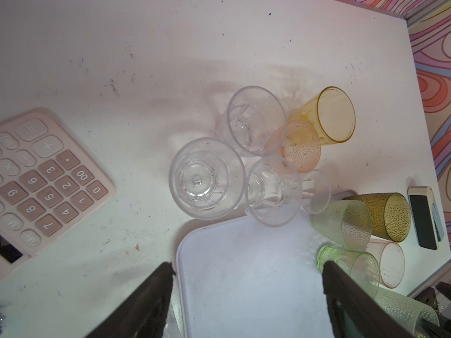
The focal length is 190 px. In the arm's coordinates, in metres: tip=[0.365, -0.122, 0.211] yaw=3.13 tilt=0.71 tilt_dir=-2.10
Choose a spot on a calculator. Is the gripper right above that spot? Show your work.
Calculator: pixel (42, 184)
Going straight down, the gripper lands at: (191, 221)
Gap right in the picture: about -0.159 m
Gap up in the picture: about 0.047 m
Picture right, in the arm's axes = (cos(yaw), sin(yaw)) = (cos(3.13), sin(3.13)) = (-1.000, 0.012)
Picture up, in the arm's axes = (-sin(yaw), cos(yaw)) = (-0.012, -1.000)
Move = gap right * picture right + gap up * picture up = -0.159 * (-1.000, 0.012) + 0.047 * (-0.012, -1.000) = (0.158, -0.049) m
Goal = tip + move = (0.365, -0.122) + (0.158, -0.049) = (0.523, -0.171) m
Distance to move = sqrt(0.158^2 + (-0.049)^2) = 0.165 m
Lined up (within 0.02 m)? 0.165 >= 0.02, so no
